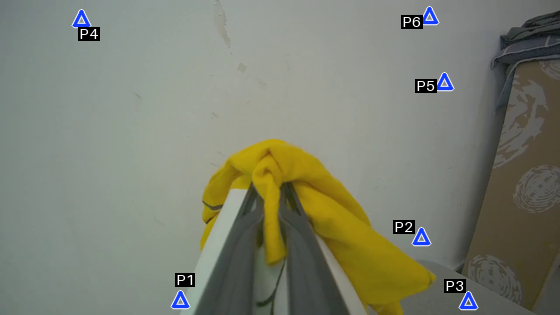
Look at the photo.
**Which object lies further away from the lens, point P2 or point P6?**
point P2

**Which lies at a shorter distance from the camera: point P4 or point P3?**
point P4

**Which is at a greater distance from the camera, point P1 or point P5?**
point P5

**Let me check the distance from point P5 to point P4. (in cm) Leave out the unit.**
85.5

